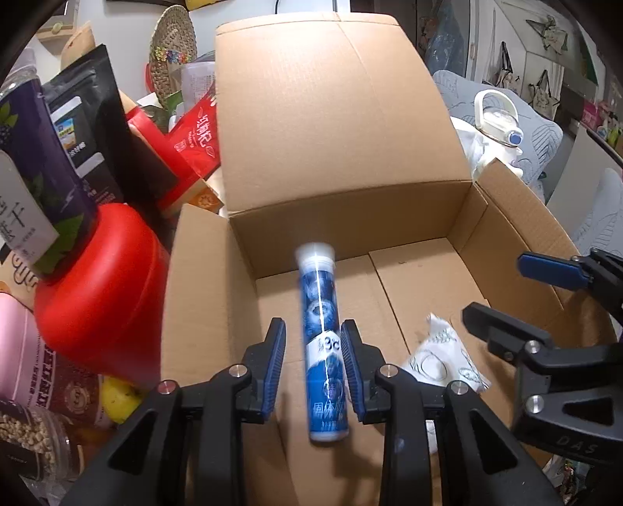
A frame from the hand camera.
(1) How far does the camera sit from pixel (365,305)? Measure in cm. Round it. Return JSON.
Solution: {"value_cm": 21}
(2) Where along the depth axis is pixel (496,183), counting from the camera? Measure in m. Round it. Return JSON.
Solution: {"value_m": 0.16}
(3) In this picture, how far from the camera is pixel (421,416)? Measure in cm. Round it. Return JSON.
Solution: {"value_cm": 5}
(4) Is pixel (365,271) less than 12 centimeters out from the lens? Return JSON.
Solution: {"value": false}
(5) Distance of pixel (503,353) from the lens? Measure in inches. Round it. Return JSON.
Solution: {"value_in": 3}
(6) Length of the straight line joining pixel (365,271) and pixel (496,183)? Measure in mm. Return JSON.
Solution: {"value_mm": 160}
